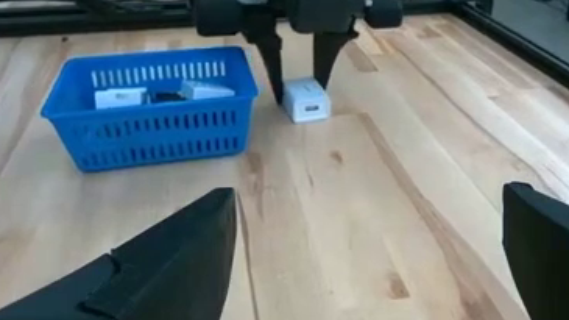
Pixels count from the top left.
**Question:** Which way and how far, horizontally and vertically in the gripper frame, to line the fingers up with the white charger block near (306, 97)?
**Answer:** 36 millimetres to the left, 83 millimetres down.

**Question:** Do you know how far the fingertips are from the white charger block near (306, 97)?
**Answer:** About 361 millimetres.

